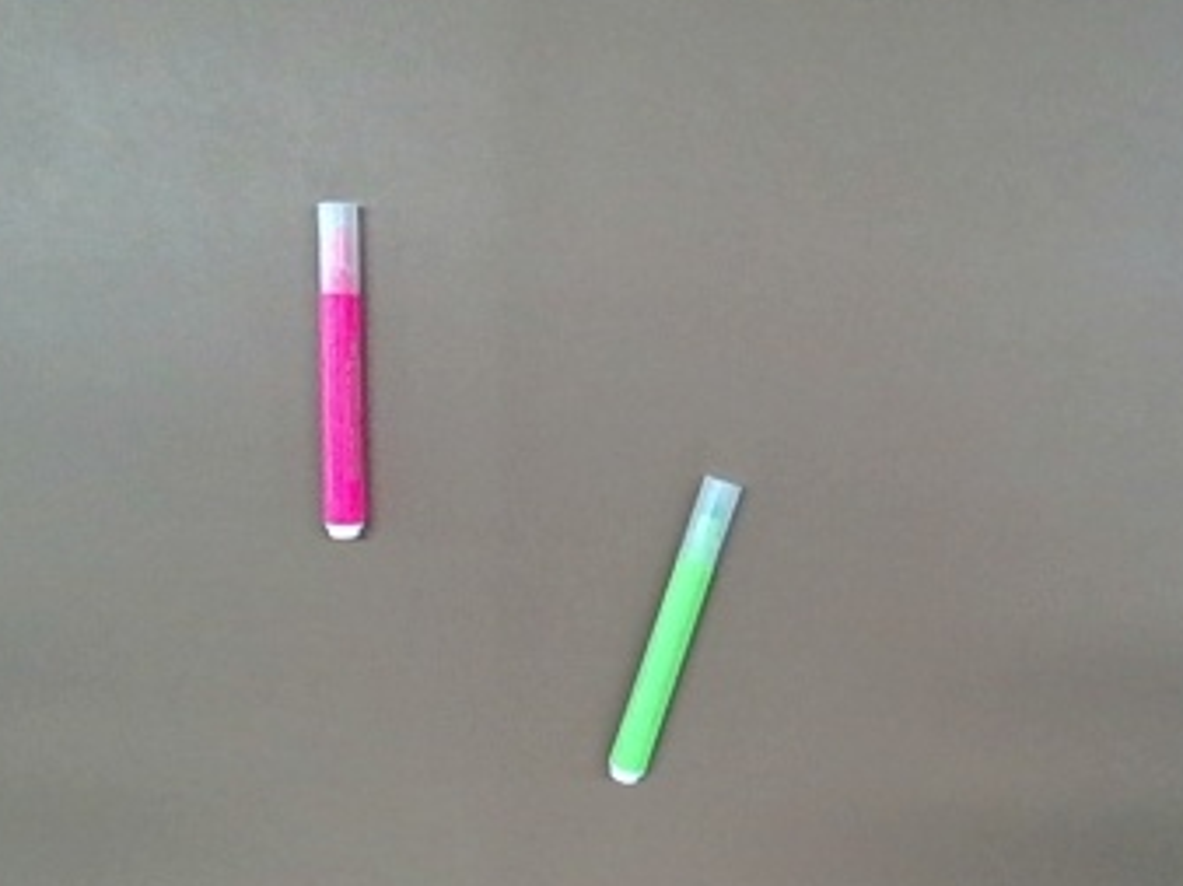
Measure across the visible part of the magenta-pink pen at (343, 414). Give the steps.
True size: about 13.2 cm
Edge pixels: (343, 204), (343, 537)
Apparent size = 537 - 204 = 333 px
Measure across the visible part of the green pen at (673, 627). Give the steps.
True size: about 13.3 cm
Edge pixels: (622, 783), (723, 480)
Apparent size = sqrt((723 - 622)^2 + (783 - 480)^2) = 319 px
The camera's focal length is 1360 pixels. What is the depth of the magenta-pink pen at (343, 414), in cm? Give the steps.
Distance = focal length * true size / apparent size = 1360 * 13.2 / 333 = 53.9 cm
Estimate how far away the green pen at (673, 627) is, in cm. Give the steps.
Distance = focal length * true size / apparent size = 1360 * 13.3 / 319 = 56.7 cm
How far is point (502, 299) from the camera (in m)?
0.54
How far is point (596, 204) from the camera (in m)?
0.54
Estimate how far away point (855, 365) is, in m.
0.55
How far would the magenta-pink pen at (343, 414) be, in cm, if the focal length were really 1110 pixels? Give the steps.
Distance = focal length * true size / apparent size = 1110 * 13.2 / 333 = 44.0 cm
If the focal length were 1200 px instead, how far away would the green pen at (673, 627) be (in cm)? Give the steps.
Distance = focal length * true size / apparent size = 1200 * 13.3 / 319 = 50.0 cm
